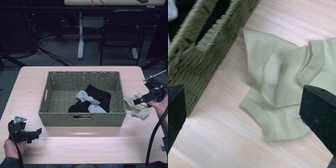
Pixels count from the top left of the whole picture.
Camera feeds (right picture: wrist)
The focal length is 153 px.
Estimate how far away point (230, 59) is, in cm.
23.9
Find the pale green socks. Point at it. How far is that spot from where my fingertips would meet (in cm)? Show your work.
Where the fingertips would meet: pixel (242, 92), depth ≈ 11.2 cm
Pale green socks: pixel (288, 92), depth ≈ 21.8 cm
Ahead = object depth - fingertip depth = 21.8 - 11.2 = 10.6 cm
Right of the fingertips ≈ 7.4 cm
Down from the fingertips ≈ 0.5 cm
Distance = sqrt(ahead^2 + right^2 + down^2) = sqrt(10.6^2 + 7.4^2 + 0.5^2) = 12.9 cm
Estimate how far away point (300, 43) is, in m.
0.223
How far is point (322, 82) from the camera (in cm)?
21.1
